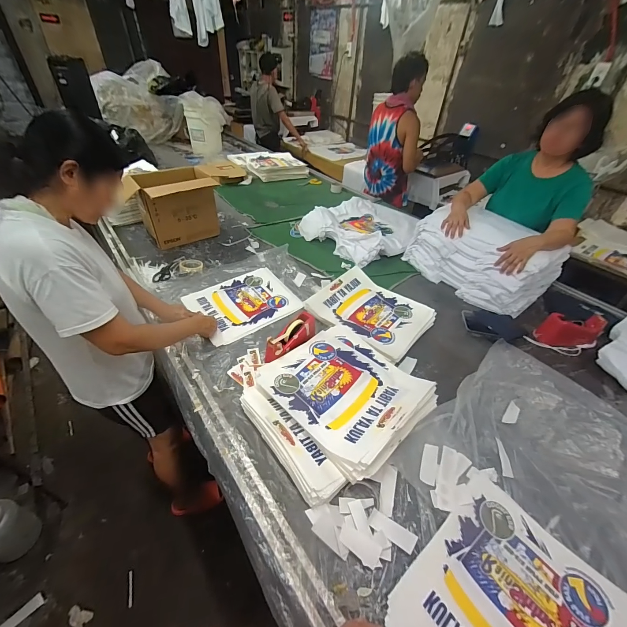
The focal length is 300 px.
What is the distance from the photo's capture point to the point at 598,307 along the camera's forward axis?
131.0 centimetres

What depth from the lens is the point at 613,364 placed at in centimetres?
100.0

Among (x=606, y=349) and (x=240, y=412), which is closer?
(x=240, y=412)

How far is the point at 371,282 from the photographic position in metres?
1.301

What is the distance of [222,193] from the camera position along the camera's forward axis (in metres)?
2.031

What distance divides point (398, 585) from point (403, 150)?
2.477m

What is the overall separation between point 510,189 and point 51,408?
272.2 cm

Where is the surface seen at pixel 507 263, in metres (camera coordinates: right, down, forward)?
(0.774, -0.199, 1.193)

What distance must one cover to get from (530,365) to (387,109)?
2.117 m

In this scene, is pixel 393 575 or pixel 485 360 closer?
pixel 393 575

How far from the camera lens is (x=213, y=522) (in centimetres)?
131.4

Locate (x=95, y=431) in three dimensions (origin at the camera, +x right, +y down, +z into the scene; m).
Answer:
(-1.173, 0.637, 1.612)

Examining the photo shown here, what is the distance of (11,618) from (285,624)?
1.276 meters

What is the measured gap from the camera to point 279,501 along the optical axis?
661 millimetres

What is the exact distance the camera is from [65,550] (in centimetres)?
121.3

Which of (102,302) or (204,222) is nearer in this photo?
(102,302)

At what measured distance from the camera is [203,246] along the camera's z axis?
4.966 ft

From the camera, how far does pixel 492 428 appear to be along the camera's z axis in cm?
82.1

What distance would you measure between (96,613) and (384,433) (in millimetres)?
1313

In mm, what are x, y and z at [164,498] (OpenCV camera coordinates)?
(-671, 835, 1352)

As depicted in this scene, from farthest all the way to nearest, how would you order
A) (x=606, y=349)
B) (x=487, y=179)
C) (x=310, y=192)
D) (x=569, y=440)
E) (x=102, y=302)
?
(x=310, y=192) → (x=487, y=179) → (x=606, y=349) → (x=569, y=440) → (x=102, y=302)

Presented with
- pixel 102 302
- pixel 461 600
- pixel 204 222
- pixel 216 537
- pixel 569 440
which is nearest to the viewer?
pixel 461 600

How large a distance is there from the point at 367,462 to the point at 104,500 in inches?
55.64
